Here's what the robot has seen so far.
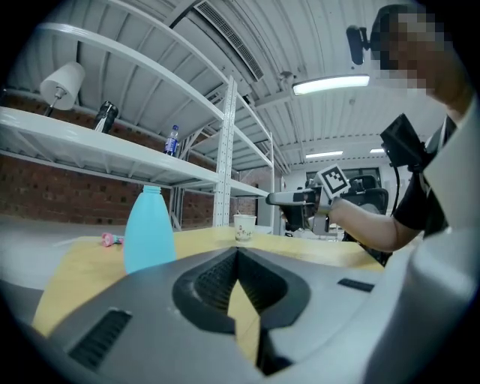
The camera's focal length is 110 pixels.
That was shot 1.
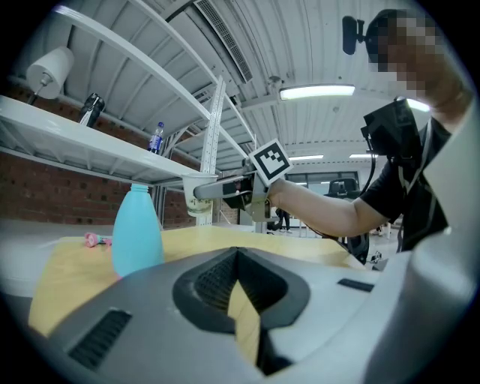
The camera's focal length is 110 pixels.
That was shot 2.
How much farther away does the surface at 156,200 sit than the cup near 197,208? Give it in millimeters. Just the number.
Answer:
625
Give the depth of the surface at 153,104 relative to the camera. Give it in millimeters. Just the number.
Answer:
496
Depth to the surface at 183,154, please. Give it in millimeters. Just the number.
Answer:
1152
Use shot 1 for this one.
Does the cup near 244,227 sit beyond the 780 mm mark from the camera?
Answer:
no
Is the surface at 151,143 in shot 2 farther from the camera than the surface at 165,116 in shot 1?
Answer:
no
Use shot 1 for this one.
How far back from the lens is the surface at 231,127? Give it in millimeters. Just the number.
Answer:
734
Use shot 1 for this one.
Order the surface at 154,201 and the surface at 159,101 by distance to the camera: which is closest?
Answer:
surface at 154,201
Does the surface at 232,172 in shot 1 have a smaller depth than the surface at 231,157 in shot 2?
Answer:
no
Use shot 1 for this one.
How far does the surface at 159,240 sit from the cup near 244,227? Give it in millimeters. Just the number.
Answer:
250
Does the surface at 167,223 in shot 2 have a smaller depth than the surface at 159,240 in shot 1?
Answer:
no
